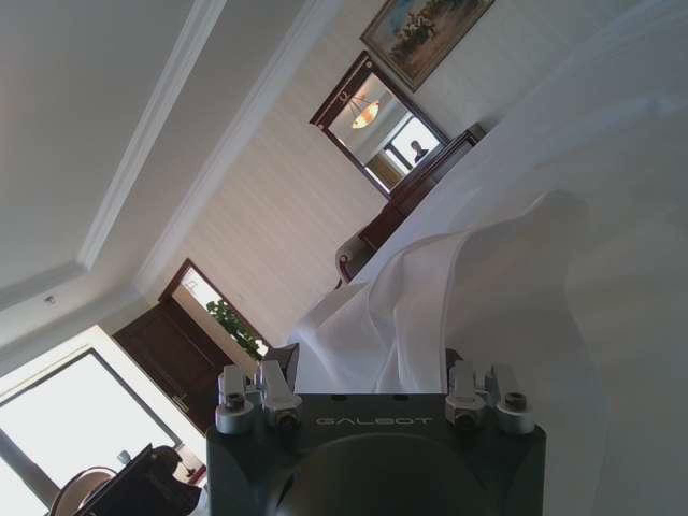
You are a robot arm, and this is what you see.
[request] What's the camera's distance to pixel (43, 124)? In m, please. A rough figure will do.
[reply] 2.4
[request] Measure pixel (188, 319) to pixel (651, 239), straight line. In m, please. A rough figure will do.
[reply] 5.5
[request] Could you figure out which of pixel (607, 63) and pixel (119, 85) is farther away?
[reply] pixel (119, 85)
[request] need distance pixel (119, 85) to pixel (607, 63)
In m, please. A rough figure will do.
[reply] 2.9
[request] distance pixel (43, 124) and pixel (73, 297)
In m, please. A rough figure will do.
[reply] 2.5
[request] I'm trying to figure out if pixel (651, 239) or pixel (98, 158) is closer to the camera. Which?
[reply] pixel (651, 239)
